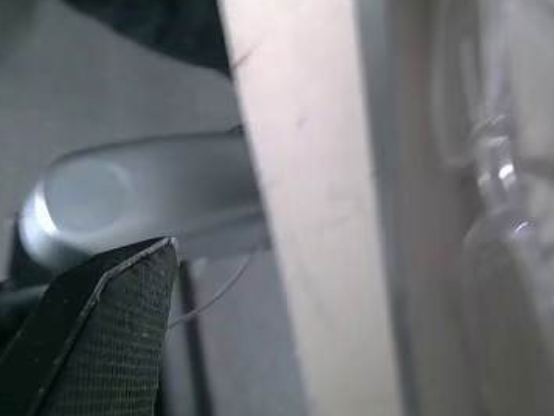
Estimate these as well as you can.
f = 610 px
- the point at (534, 199) distance from viewpoint: 13.6 cm
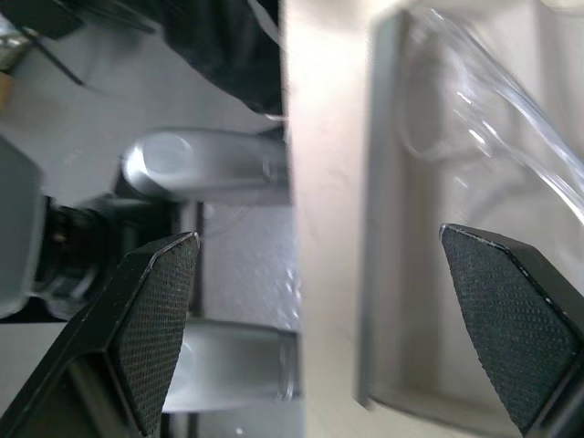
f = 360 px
- the point at (336, 315) distance from viewpoint: 16.3 cm
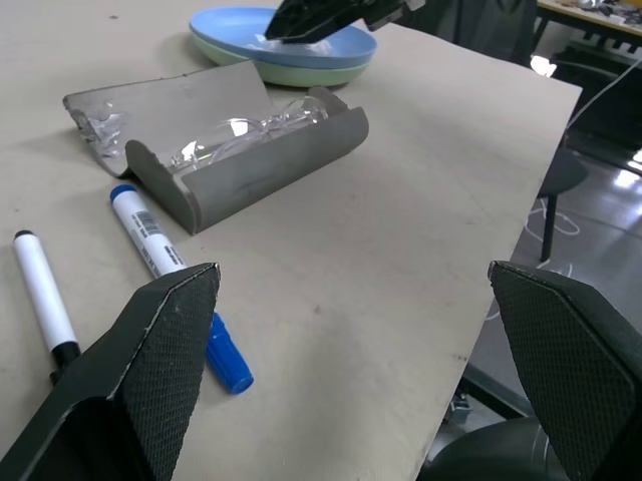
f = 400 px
- the point at (169, 391) distance from viewpoint: 6.9 cm
